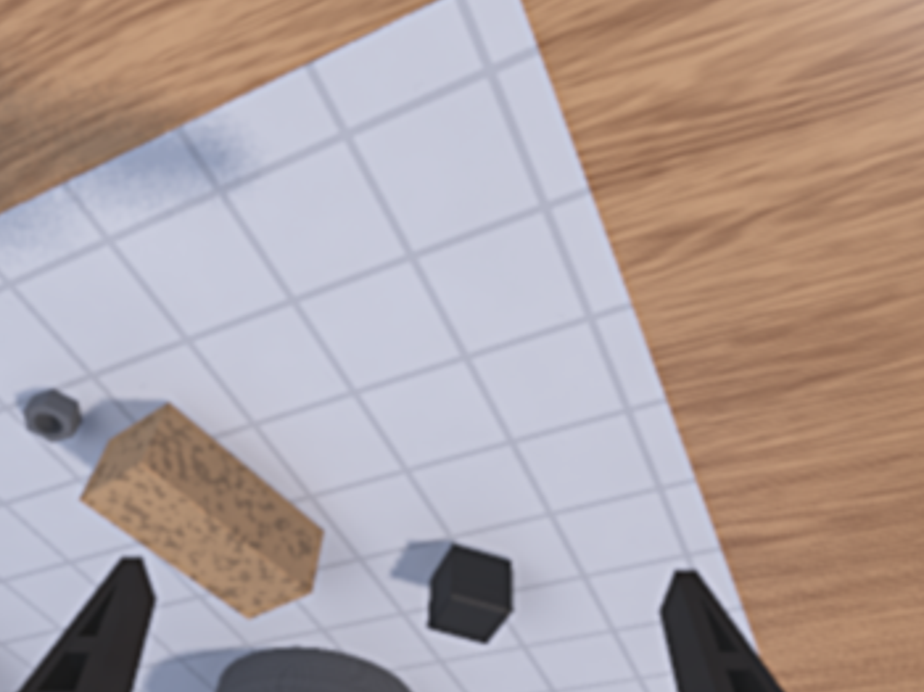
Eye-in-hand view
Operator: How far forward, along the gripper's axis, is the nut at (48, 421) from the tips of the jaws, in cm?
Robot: 13 cm.
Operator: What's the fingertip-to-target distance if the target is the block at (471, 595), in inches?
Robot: 7 in.
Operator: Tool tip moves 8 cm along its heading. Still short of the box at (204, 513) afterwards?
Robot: Yep.
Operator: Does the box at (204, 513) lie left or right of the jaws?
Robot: Left.
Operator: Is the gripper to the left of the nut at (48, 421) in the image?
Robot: Nope.
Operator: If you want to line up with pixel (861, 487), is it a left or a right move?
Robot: Right.
